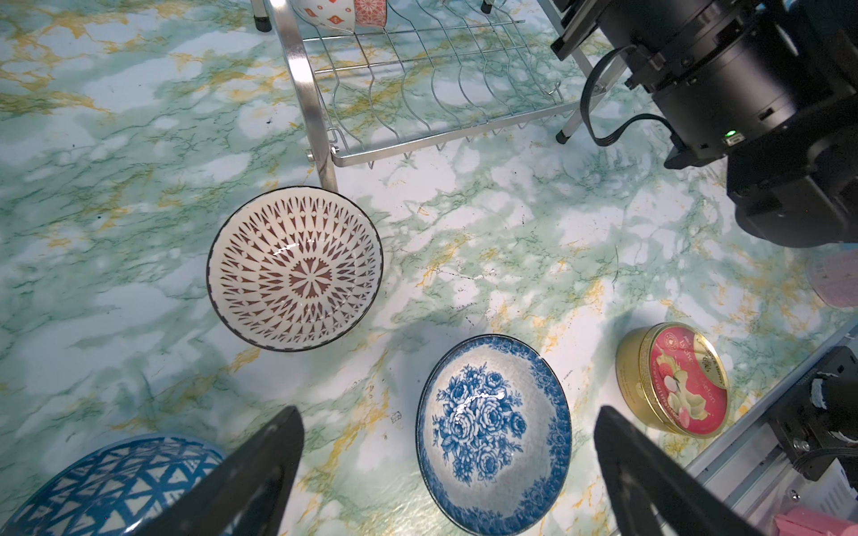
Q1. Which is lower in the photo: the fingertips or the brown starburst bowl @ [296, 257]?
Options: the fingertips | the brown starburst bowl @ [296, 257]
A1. the fingertips

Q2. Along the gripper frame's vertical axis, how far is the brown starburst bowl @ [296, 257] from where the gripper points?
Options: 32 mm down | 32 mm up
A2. 32 mm down

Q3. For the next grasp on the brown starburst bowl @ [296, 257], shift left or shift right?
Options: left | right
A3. left

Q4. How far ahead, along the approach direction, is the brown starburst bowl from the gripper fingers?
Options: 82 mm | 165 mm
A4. 165 mm

